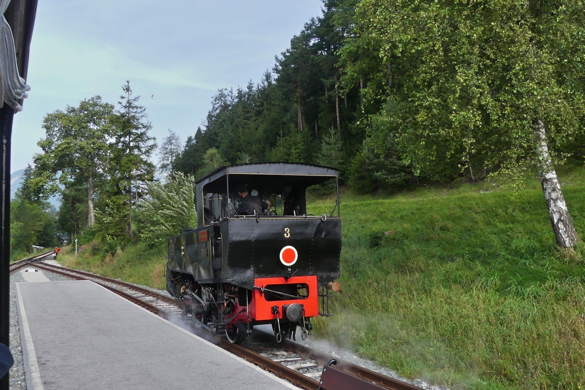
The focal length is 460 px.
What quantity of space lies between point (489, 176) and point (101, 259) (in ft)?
95.2

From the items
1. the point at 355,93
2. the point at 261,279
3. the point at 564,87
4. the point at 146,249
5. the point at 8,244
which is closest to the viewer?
the point at 8,244

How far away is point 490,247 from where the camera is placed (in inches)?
443

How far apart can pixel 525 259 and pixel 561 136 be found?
2698 millimetres

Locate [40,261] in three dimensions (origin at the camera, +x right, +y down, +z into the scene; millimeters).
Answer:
(-25530, 6747, 46500)

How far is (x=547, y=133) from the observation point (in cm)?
994

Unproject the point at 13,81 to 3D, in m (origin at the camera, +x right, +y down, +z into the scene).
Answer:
(-1.60, -0.65, 2.64)

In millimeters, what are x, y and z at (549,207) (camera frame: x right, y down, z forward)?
(5479, 276, 9789)

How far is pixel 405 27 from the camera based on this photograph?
1085 cm

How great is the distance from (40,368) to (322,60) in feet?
114

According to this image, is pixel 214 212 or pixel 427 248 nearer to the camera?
pixel 214 212

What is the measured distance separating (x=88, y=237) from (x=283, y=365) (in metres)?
37.3

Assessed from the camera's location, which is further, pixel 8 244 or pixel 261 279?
pixel 261 279

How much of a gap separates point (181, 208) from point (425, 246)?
42.2 feet

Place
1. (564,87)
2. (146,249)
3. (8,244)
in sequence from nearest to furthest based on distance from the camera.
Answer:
(8,244) → (564,87) → (146,249)

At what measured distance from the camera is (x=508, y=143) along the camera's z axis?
33.6ft

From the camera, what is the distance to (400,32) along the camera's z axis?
10.9 meters

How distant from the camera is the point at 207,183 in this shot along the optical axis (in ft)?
28.3

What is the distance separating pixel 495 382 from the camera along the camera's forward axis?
5.63m

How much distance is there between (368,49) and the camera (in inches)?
555

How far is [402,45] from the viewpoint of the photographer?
36.2 ft

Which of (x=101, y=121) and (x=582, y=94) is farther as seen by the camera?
(x=101, y=121)

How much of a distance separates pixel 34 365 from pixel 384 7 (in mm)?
10541
